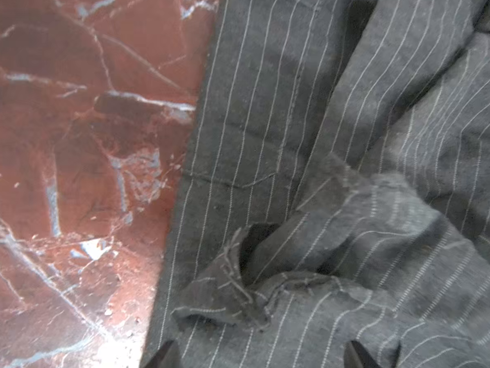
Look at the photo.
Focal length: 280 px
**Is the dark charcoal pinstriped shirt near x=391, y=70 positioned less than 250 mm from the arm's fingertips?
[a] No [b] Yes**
[b]

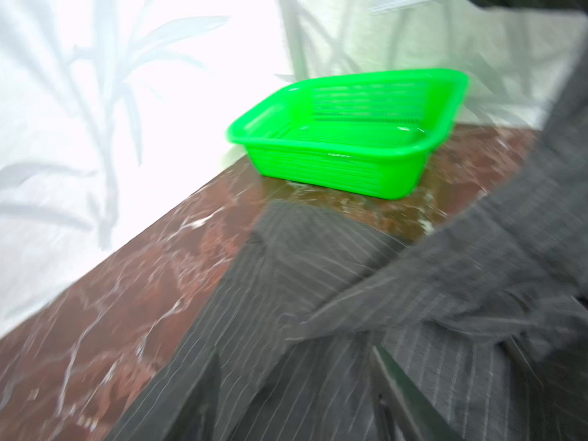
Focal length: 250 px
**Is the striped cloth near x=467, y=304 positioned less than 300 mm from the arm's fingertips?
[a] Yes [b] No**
[a]

